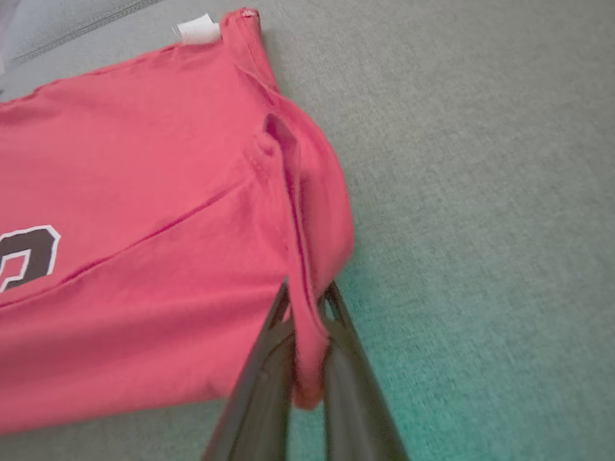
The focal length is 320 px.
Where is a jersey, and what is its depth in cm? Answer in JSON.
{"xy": [118, 161], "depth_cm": 17.5}
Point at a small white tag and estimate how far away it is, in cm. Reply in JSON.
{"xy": [198, 31], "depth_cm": 20.8}
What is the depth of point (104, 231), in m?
0.151
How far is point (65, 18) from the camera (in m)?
0.418
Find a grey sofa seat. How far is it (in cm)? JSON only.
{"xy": [535, 192], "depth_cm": 13.4}
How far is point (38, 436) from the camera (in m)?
0.128
